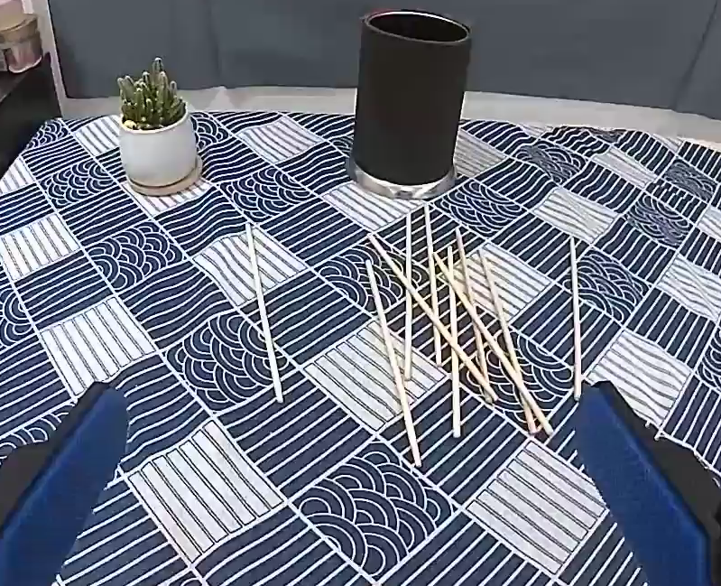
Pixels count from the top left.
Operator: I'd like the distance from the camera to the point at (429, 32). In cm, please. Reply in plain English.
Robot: The camera sees the point at (429, 32) at a depth of 51.5 centimetres.
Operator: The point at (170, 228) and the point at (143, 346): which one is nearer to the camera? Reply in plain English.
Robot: Of the point at (170, 228) and the point at (143, 346), the lower depth value goes to the point at (143, 346).
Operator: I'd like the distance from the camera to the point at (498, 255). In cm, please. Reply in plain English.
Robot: From where the picture was taken, the point at (498, 255) is about 49.7 centimetres away.
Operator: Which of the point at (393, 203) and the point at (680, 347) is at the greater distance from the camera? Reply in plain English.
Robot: Between the point at (393, 203) and the point at (680, 347), the greater distance from the camera belongs to the point at (393, 203).
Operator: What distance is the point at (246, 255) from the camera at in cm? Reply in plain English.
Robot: From where the picture was taken, the point at (246, 255) is about 47.5 centimetres away.
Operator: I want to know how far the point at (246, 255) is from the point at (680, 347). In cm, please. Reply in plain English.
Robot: Straight-line distance, the point at (246, 255) to the point at (680, 347): 38.7 centimetres.
